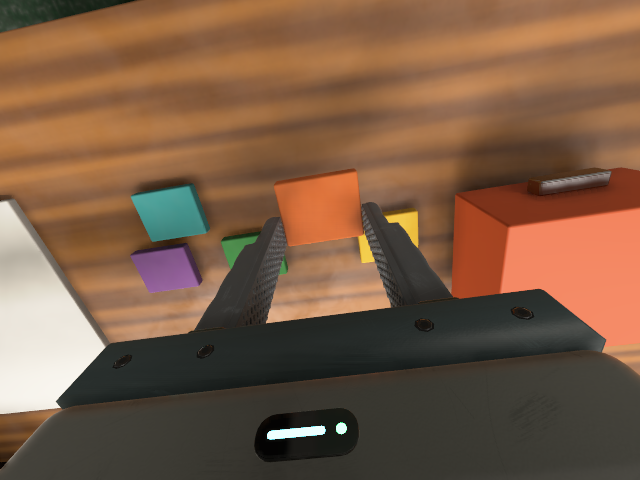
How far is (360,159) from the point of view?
0.833 feet

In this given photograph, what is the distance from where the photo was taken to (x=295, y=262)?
0.301 m

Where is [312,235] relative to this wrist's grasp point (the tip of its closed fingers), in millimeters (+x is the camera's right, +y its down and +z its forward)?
(-8, 8, 0)

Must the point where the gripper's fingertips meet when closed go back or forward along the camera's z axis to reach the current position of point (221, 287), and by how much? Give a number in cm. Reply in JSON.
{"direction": "back", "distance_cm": 8.4}

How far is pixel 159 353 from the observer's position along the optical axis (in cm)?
7.6

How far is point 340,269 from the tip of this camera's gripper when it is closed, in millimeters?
108

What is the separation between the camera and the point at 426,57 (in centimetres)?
22.0

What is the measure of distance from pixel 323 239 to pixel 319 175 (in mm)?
48

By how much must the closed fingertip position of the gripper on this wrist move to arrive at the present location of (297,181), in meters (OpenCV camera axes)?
(-0.018, -0.029, -0.017)

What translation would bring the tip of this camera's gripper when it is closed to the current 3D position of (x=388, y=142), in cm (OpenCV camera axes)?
(6.0, -7.7, 3.9)

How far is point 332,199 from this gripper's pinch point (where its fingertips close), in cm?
2.2

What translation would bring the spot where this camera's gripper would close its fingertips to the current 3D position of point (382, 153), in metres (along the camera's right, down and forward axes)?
(0.055, -0.068, 0.043)

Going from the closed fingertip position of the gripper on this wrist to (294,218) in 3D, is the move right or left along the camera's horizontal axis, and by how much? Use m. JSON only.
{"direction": "left", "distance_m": 0.021}

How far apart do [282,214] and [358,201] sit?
56mm

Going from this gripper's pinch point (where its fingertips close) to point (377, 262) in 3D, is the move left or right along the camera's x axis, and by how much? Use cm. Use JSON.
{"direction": "right", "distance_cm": 3.0}

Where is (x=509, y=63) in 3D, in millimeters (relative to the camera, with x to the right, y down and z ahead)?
(154, -143, 221)

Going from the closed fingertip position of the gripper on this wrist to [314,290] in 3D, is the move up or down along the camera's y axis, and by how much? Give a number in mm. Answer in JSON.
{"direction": "down", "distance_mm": 71}

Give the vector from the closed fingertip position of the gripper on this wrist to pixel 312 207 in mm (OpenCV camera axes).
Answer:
(-8, -12, -9)

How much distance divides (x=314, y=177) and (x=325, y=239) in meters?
0.048

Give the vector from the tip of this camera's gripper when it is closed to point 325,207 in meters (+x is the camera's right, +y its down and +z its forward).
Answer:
(0.002, -0.012, -0.009)
